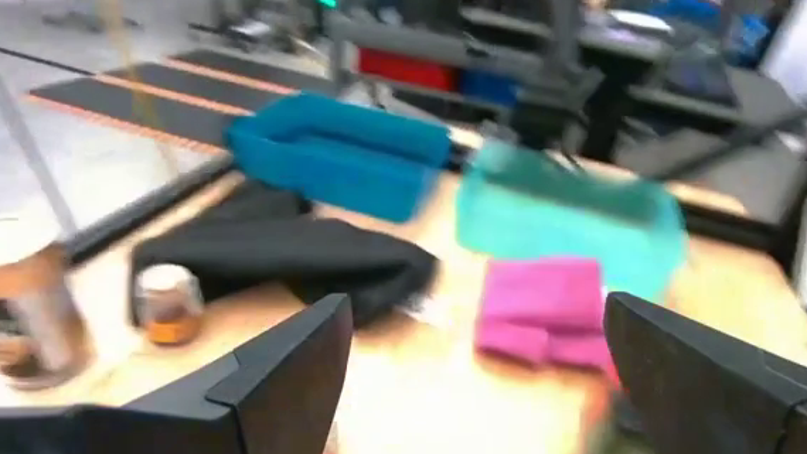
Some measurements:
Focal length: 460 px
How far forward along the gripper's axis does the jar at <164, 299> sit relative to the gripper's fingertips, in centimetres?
21.0 centimeters

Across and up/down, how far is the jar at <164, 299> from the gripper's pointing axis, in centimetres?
21.0 centimeters left, 10.4 centimeters down

